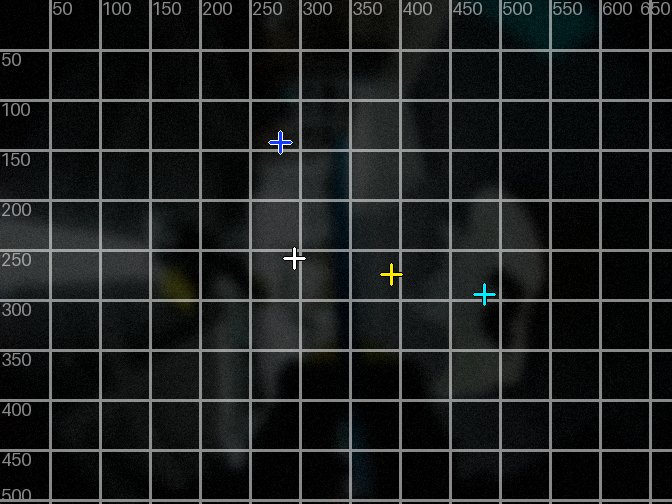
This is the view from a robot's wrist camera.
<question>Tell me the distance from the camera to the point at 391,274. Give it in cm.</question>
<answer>81.5 cm.</answer>
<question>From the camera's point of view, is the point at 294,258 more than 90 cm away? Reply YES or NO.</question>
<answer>YES.</answer>
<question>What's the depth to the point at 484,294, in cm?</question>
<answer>21.8 cm.</answer>
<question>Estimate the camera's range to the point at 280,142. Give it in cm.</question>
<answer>455.2 cm.</answer>
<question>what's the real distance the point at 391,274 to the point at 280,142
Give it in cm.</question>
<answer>503.2 cm.</answer>
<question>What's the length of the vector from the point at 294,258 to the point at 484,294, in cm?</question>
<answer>164.5 cm.</answer>
